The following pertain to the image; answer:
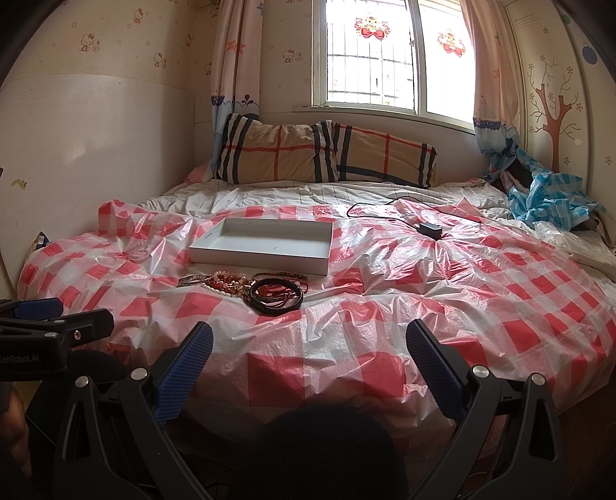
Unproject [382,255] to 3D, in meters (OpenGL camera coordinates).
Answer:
(0.145, 0.006, -0.454)

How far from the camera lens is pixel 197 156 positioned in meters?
1.330

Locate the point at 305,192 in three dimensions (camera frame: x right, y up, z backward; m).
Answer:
(-0.017, 0.289, -1.028)

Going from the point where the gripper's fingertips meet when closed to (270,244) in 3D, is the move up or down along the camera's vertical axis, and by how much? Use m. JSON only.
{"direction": "up", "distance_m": 0.067}

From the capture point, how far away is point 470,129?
1101 millimetres

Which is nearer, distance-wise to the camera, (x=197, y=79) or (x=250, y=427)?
(x=250, y=427)

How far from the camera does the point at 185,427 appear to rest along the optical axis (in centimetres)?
21.3

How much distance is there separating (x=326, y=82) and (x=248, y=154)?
738mm

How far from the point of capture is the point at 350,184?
106.1 cm

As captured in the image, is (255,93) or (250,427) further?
(255,93)

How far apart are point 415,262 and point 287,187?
0.829 m

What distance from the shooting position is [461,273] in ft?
1.276

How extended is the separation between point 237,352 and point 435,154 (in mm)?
1379

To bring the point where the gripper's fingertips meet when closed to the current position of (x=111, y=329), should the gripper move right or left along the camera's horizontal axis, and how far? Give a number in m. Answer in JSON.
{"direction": "left", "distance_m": 0.133}

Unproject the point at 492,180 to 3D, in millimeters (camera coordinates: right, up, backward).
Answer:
(1159, 492, -1106)

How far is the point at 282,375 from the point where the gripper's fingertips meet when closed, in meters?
0.111

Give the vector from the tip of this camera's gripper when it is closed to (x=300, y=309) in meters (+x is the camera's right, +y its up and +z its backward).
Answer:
(-0.013, -0.033, -0.187)

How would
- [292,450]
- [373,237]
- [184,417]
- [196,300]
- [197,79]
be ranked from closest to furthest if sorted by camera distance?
[292,450]
[184,417]
[196,300]
[373,237]
[197,79]

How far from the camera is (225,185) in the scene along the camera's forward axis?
45.43 inches

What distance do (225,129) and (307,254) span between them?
102.2 centimetres

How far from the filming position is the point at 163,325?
0.800 ft

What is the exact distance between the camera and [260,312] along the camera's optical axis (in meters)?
0.313

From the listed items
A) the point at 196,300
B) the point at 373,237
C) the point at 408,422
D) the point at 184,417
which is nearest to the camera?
the point at 408,422

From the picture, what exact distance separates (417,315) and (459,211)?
0.669 metres

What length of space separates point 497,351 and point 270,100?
1.505 metres

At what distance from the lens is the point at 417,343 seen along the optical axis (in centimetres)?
9.7
